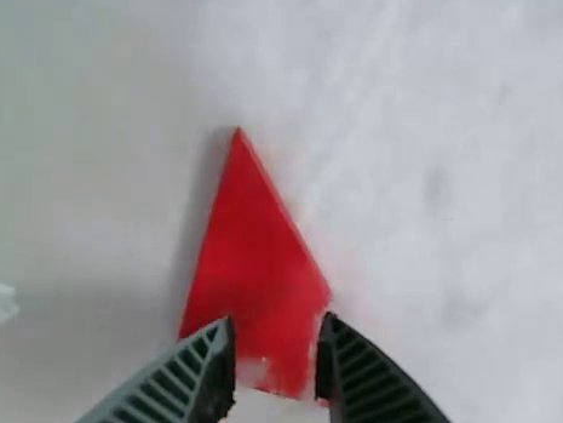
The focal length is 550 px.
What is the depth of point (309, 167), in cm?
13.7
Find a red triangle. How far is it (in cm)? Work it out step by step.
Position in the image: (247, 259)
Endpoints: (200, 248), (325, 277)
Apparent size = √((325 − 200)² + (277 − 248)²) = 128 px
Real size ≈ 3.4 cm
Distance = focal length × real size / apparent size = 550 × 3.4 / 128 = 14.6 cm
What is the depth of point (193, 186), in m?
0.139
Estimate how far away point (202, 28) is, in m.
0.126
